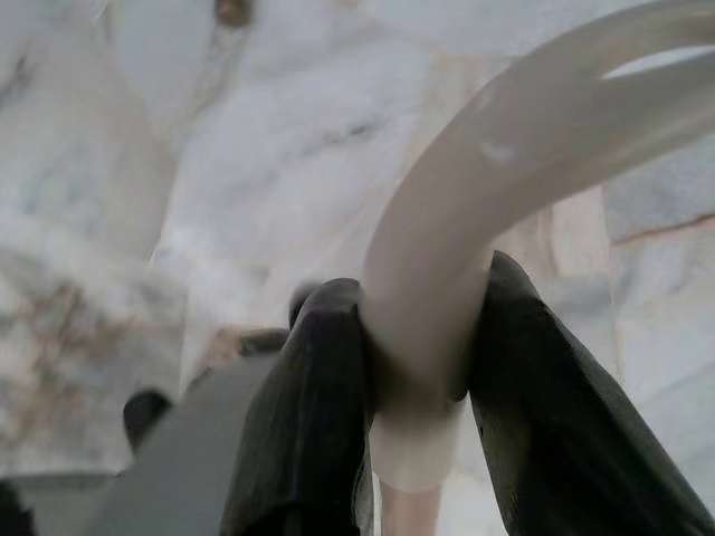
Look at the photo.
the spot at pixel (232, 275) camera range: 63.5 centimetres
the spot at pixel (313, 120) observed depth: 63.4 centimetres
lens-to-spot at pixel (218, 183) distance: 63.4 centimetres
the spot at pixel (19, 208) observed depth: 63.3 centimetres
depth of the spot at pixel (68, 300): 63.4 centimetres
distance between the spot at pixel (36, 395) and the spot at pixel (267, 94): 53.7 centimetres
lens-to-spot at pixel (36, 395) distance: 63.5 centimetres
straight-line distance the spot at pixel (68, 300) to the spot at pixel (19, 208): 14.7 centimetres
